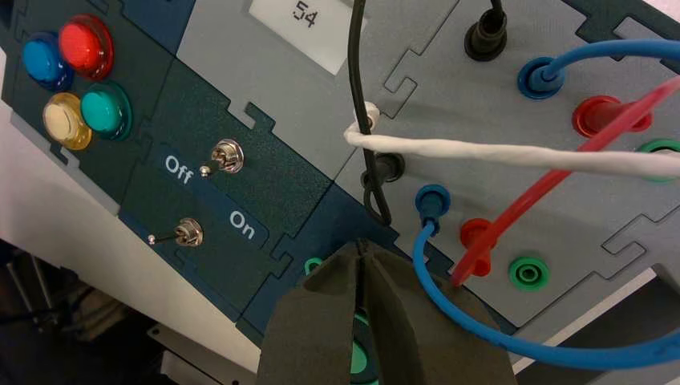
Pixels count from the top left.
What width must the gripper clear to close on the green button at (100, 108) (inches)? 0.8
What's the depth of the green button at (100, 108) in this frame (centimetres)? 17.9
